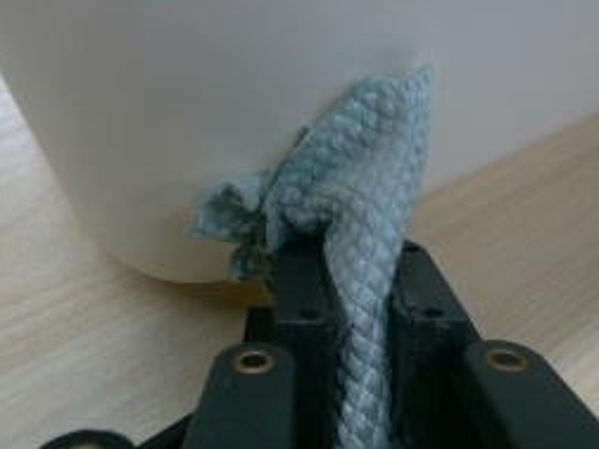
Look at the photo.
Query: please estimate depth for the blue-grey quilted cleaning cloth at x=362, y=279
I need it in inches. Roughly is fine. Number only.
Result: 3
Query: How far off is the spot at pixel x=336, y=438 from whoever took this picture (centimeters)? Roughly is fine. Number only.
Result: 8
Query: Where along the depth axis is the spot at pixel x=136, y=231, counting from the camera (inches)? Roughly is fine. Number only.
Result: 5
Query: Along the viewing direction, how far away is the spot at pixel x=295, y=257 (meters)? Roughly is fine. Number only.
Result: 0.09
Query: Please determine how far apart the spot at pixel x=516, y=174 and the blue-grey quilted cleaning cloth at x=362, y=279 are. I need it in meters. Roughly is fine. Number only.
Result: 0.11
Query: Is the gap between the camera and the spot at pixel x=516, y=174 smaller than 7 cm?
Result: no
